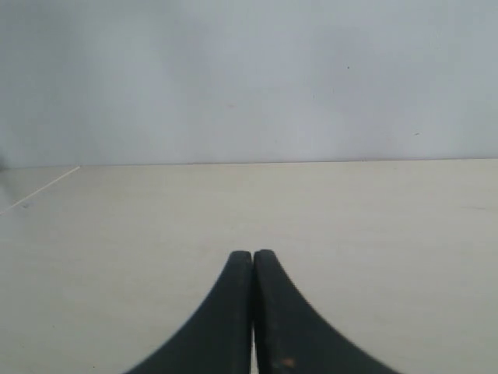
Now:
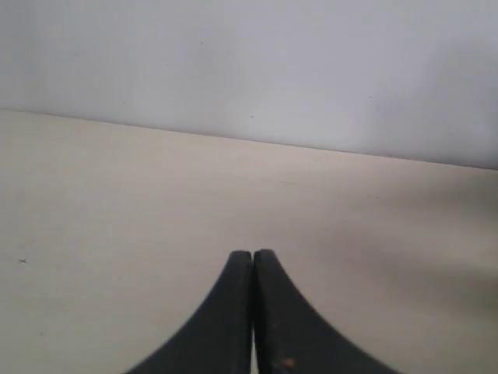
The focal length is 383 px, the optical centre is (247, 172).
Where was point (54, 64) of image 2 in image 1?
[215, 117]
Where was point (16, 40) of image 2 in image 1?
[182, 103]
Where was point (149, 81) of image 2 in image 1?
[300, 116]
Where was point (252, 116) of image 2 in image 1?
[417, 133]
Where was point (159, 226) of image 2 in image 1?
[335, 274]
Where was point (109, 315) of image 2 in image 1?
out of view
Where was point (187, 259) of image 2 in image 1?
[374, 315]
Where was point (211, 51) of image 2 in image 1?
[361, 74]
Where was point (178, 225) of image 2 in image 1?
[356, 272]
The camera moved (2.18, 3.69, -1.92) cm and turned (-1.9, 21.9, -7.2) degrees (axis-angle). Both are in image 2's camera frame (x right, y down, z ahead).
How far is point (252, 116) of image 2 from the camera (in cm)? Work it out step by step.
Match in image 1: (417, 133)
Lens distortion: small
Corrected for the turn = (417, 133) rotated by (1.9, -21.9, 7.2) degrees = (265, 135)
Shift in y = 135 − 116 = 19 px
Pixels from centre = 135 − 172 = -37 px
Depth = (focal length × move down − pixels from centre × move ahead) ÷ shift = (383 × 3.69 − (-37) × (-1.92)) ÷ 19 = (1413.27 − 71.04) ÷ 19 = 1342.23 ÷ 19 = 70.6 cm
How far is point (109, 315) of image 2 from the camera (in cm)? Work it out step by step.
Match in image 1: out of view, so can't triangulate
Depth ≈ 34.8 cm
